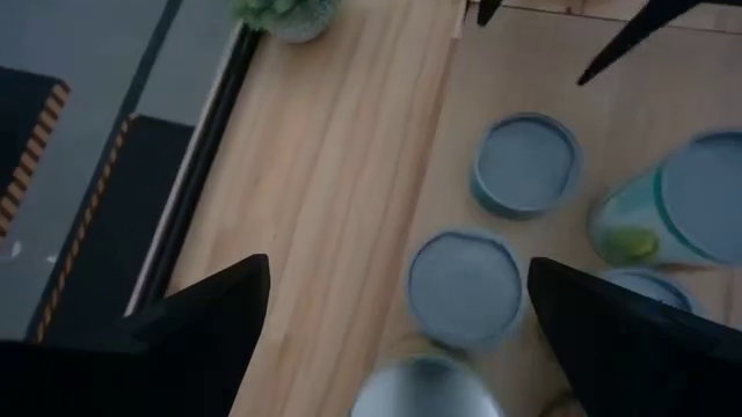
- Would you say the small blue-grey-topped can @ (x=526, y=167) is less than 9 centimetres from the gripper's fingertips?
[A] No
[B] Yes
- A
